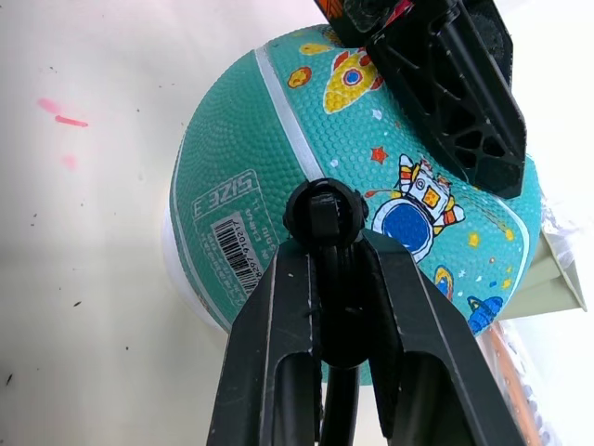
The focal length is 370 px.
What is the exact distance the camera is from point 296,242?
0.09 metres

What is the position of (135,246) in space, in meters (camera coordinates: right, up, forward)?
(-0.089, -0.014, 0.193)

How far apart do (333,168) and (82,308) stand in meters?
0.14

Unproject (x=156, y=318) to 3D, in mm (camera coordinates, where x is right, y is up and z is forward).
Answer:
(-76, -51, 189)

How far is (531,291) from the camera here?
1.388 ft

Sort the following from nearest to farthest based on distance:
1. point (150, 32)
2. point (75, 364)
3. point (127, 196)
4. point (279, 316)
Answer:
point (279, 316) → point (75, 364) → point (127, 196) → point (150, 32)

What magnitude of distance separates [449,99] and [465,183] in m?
0.03

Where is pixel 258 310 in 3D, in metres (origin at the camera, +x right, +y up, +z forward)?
(-0.008, -0.017, 0.068)

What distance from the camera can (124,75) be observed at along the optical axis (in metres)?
0.23

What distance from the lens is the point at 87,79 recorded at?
20.7cm

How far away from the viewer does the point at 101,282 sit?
176 millimetres

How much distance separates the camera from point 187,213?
12.7cm

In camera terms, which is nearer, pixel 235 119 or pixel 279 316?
pixel 279 316

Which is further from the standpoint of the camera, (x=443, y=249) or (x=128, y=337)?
(x=128, y=337)

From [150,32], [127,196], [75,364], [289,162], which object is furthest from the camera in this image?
[150,32]

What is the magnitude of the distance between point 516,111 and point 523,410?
0.55m

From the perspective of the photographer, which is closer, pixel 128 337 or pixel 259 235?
pixel 259 235

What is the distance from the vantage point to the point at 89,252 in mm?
176

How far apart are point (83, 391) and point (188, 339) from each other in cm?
5.5

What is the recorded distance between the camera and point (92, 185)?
0.19 metres

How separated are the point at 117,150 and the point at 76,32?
7.8 cm

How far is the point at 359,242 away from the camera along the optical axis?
89 millimetres

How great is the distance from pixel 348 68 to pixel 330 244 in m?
0.06
